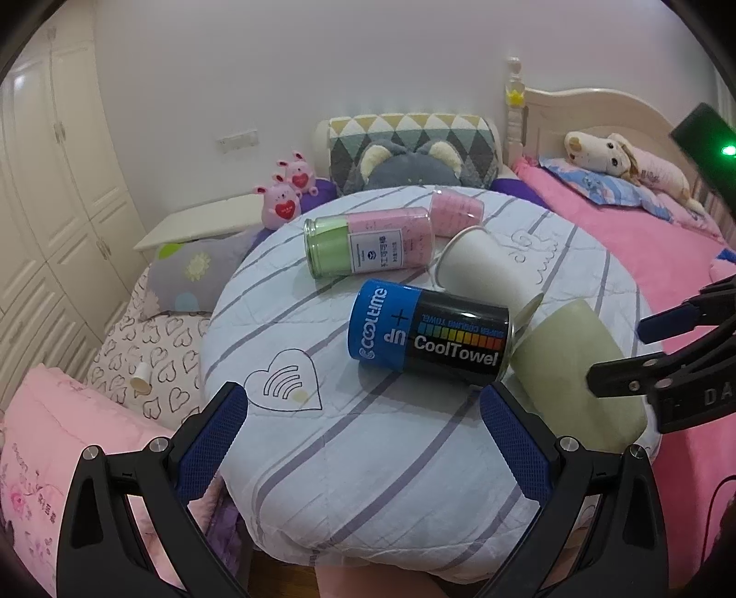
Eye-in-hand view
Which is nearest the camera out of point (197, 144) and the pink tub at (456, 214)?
pink tub at (456, 214)
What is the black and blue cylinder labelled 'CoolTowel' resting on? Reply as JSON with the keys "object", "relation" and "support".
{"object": "CoolTowel cylinder", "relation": "on", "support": "round cloth-covered surface"}
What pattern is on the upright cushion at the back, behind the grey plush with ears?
Triangles
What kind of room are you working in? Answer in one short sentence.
You are in a bedroom.
